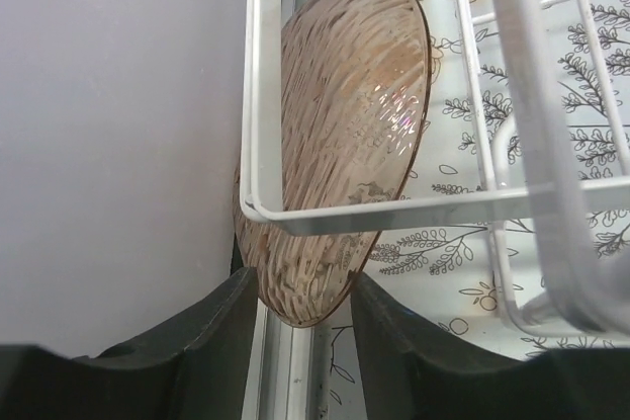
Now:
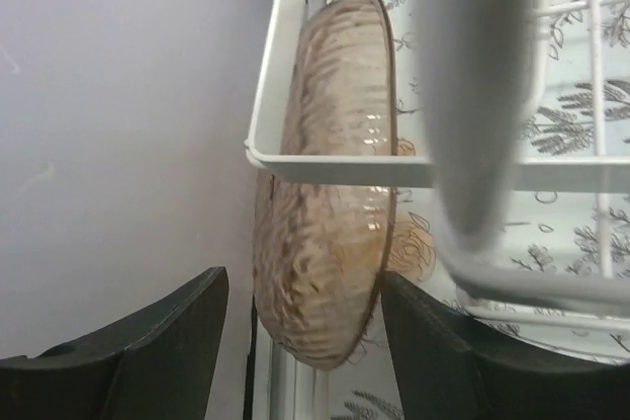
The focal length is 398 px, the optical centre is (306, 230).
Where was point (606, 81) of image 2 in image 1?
out of view
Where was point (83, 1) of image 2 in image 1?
out of view
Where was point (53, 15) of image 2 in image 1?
out of view
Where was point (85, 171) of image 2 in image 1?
out of view
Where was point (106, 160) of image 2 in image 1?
out of view
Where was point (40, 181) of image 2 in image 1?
out of view
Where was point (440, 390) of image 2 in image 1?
on the gripper
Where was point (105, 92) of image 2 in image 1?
out of view
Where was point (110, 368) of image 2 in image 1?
on the gripper
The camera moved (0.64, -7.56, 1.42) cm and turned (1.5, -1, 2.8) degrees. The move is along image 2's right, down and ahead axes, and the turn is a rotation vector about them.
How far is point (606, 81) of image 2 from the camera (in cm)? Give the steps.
Match in image 1: out of view, so can't triangulate
Depth: about 13.8 cm
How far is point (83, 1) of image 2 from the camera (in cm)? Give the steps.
Match in image 1: out of view, so can't triangulate
Depth: about 12.6 cm
